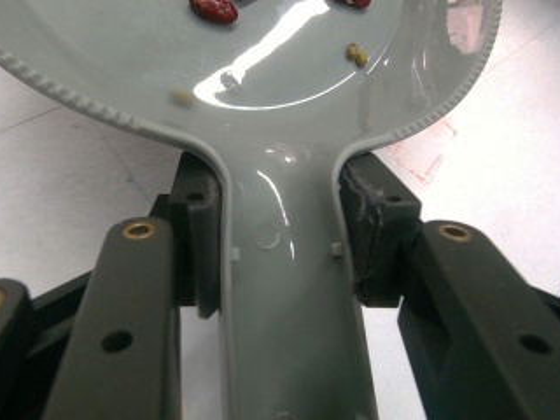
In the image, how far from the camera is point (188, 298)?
7.8 centimetres

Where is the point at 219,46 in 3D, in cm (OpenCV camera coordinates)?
(-1.8, -4.8, 11.0)

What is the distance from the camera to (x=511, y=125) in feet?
0.75

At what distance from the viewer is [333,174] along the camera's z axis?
0.293 ft

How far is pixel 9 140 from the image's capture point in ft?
0.46

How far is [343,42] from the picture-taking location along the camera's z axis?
127mm

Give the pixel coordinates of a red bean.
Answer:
[214, 7]

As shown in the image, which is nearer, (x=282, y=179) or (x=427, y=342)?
(x=427, y=342)

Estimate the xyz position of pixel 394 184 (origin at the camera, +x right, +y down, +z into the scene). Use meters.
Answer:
(0.024, -0.005, 0.082)

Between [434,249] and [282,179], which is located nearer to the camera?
[434,249]

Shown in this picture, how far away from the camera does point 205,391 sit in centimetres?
12.9

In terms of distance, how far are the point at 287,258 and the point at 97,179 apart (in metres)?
0.10

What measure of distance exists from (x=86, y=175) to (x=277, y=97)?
0.08m

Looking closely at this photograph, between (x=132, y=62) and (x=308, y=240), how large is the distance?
0.07 metres

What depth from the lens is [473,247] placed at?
0.07 m

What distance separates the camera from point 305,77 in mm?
120

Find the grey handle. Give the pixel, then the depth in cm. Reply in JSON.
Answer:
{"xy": [286, 289], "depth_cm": 8.2}
